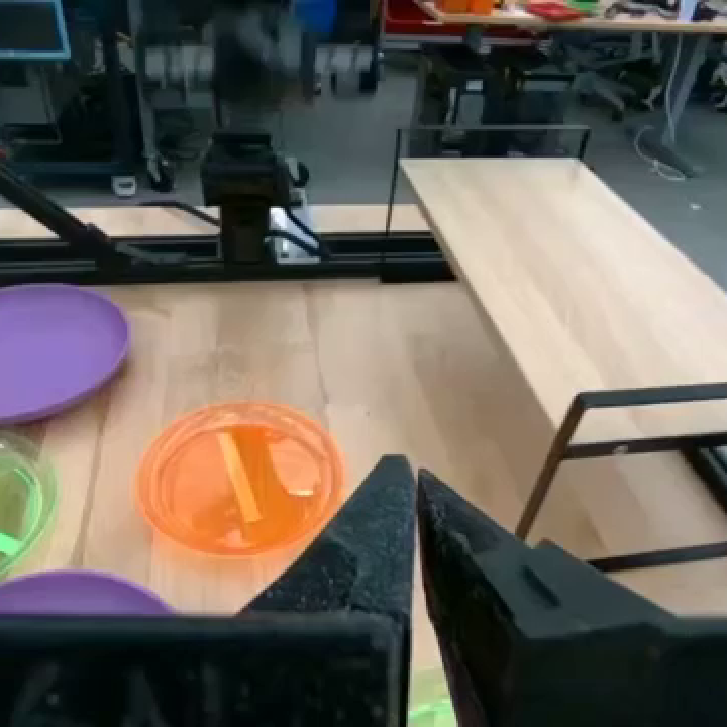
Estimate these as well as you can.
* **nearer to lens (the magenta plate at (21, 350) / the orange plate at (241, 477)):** the orange plate
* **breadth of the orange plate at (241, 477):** 15.4 centimetres
